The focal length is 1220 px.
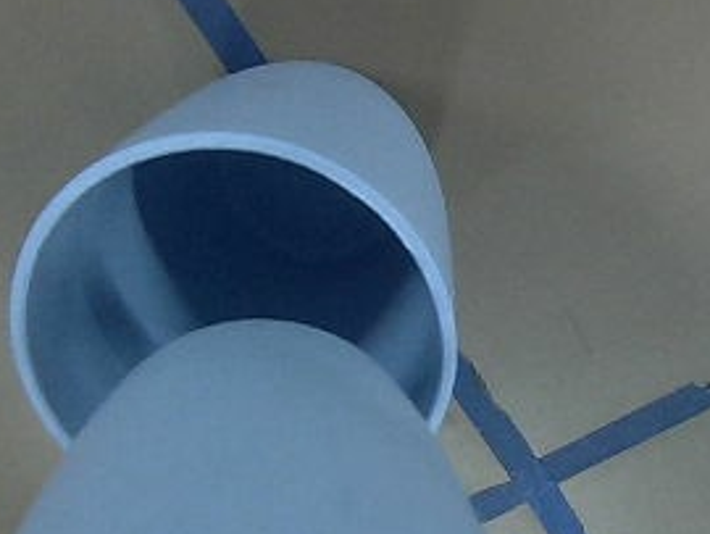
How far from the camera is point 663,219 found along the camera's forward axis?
306 millimetres

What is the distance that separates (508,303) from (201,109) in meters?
0.117

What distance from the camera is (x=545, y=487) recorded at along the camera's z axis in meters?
0.342

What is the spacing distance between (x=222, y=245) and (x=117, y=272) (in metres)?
0.047

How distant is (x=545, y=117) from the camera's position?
0.983 ft

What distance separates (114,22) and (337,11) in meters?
0.054

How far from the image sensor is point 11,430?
0.357 meters

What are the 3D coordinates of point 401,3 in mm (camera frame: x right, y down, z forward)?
(11, -62, 294)

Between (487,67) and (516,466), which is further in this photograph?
(516,466)

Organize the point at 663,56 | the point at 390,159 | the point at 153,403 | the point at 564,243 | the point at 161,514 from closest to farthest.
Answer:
the point at 161,514 → the point at 153,403 → the point at 390,159 → the point at 663,56 → the point at 564,243

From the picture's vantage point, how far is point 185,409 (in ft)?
0.545

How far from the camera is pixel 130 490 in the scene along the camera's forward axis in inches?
5.88

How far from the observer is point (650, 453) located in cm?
33.3

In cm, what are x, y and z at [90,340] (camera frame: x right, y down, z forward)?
(-5.1, 1.4, 24.2)

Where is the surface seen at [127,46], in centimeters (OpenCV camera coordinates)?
(-5.5, -5.3, 30.8)

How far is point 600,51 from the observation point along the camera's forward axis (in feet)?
0.956

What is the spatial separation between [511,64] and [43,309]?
0.428ft

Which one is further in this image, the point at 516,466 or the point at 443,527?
the point at 516,466

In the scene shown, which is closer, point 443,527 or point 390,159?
point 443,527

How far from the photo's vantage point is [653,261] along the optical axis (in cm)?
31.1

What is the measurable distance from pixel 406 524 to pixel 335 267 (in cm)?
16.7

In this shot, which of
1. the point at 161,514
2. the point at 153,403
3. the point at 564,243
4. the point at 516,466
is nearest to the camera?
the point at 161,514

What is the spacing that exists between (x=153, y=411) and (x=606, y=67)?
16.7 cm
